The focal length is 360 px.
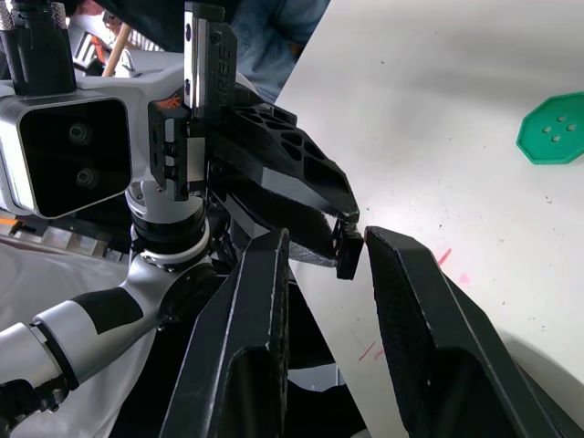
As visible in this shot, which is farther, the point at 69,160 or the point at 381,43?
the point at 381,43

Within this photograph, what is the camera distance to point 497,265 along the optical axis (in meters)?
0.22

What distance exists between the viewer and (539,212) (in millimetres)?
210

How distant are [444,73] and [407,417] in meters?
0.32

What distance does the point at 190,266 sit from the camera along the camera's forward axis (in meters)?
0.34

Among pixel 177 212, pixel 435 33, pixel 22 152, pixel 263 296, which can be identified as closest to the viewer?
pixel 263 296

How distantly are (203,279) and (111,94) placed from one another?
0.738 ft

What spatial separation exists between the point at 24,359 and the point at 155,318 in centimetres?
10.3

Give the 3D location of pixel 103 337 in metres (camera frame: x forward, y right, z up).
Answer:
(0.299, -0.159, -0.104)

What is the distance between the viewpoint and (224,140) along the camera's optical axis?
136 mm

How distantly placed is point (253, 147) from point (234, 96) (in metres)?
0.03

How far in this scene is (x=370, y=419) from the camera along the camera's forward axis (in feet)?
0.85

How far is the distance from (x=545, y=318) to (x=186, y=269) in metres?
0.28

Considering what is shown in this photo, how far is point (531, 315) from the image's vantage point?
19.5 cm

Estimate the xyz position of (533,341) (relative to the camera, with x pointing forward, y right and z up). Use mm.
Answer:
(190, 131, -69)

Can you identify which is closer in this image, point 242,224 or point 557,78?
point 242,224

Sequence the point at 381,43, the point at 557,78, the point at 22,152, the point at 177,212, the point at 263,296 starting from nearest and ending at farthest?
the point at 263,296 < the point at 22,152 < the point at 557,78 < the point at 177,212 < the point at 381,43

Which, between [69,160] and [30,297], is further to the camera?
[30,297]

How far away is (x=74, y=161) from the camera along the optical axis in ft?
0.43

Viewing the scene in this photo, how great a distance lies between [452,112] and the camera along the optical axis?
0.956 ft

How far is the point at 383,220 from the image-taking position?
0.32m

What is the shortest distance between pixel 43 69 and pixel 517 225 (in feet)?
0.85

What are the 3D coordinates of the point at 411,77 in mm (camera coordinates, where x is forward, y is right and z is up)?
(350, 119, 136)
